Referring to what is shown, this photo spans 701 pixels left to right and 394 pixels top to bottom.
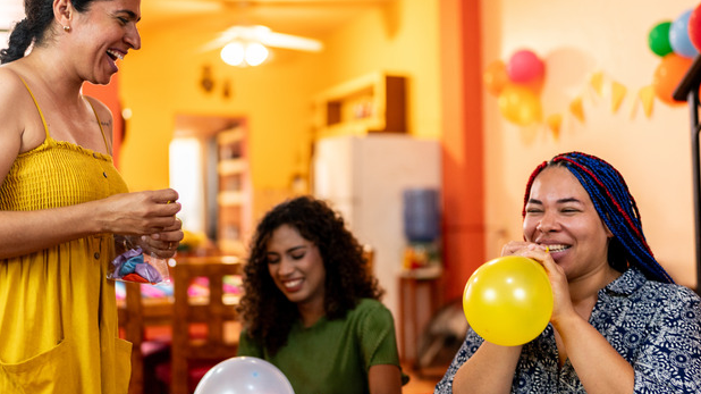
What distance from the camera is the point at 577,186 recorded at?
144cm

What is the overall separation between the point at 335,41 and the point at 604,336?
679cm

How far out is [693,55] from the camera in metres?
3.38

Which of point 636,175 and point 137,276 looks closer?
point 137,276

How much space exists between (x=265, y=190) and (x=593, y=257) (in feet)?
21.8

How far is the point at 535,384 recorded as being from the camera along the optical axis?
142 cm

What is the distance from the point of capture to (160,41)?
7507 mm

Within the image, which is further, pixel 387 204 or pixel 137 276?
pixel 387 204

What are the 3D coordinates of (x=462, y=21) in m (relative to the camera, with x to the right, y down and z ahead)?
(0.80, -1.26, 5.50)

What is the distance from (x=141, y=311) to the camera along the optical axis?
2.86m

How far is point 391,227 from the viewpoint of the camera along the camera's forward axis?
563 cm

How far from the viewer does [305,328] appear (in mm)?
2032

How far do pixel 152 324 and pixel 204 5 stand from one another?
429 centimetres

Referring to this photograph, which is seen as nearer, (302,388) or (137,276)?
(137,276)

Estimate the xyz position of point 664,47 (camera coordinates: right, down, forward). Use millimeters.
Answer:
(1478, -706, 3644)

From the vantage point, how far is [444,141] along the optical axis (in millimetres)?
5717

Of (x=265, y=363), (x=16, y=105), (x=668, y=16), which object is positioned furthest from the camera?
(x=668, y=16)

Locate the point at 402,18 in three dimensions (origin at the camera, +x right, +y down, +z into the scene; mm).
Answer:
(439, -1521, 6519)

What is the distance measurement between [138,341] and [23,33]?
70.8 inches

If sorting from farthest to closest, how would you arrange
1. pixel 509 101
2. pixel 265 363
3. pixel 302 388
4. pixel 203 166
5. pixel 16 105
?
1. pixel 203 166
2. pixel 509 101
3. pixel 302 388
4. pixel 265 363
5. pixel 16 105

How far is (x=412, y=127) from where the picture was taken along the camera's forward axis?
20.9 ft

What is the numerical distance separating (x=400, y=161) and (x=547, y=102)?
4.11ft

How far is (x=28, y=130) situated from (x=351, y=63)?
649 cm
